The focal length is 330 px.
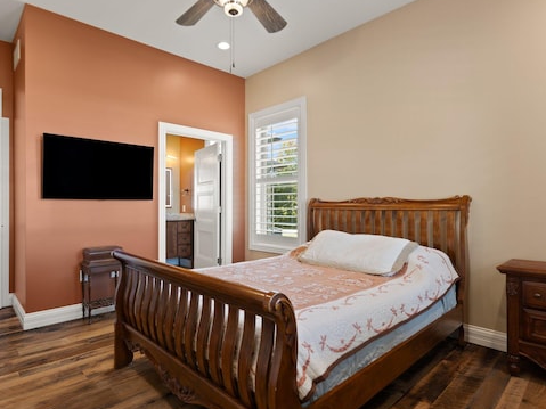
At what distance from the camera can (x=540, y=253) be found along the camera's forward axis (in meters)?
2.51

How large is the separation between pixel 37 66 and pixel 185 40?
1.51 meters

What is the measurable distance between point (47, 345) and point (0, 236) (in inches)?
65.3

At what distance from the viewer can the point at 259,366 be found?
1.33 meters

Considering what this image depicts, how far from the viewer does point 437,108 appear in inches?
119

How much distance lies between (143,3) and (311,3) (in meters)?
1.57

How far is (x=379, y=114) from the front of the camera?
11.2 feet

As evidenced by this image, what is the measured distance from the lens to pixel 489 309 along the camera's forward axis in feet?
9.07

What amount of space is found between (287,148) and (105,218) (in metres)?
2.30

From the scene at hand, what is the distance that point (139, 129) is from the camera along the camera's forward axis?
383 cm

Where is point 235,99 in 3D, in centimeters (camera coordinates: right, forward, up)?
(-55, 483, 150)

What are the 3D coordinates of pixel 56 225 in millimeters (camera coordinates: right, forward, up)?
(-2134, 3234, -204)

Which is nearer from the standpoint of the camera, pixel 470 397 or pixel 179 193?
pixel 470 397

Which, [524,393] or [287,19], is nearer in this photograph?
[524,393]

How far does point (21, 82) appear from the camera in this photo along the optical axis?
128 inches

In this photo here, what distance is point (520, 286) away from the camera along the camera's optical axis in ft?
7.56

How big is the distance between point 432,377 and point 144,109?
3.79 metres

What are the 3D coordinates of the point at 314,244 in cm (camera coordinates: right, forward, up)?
(38, 314, -38)

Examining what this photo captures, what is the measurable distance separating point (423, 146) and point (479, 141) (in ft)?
1.45

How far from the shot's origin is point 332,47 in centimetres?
381

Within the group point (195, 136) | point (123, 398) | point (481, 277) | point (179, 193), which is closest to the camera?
point (123, 398)

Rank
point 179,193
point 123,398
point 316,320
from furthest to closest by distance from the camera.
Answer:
point 179,193
point 123,398
point 316,320
